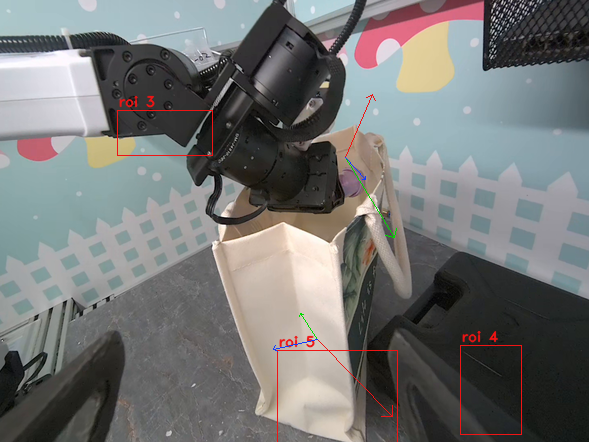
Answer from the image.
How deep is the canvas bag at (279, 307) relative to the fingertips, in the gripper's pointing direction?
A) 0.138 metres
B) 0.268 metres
A
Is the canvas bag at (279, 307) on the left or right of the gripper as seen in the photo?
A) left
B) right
B
